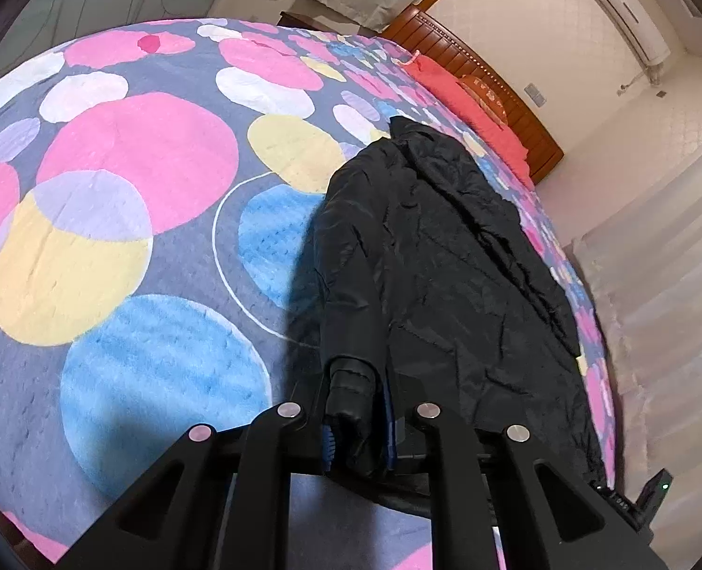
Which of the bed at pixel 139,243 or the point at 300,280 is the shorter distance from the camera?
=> The bed at pixel 139,243.
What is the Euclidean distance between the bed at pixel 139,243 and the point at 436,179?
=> 31.5 centimetres.
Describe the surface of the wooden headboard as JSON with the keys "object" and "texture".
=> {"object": "wooden headboard", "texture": "glossy brown wood with carved panels"}
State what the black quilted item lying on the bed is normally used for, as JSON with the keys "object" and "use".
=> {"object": "black quilted jacket", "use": "worn to keep warm"}
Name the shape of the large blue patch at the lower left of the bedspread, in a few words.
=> Round, like a circle
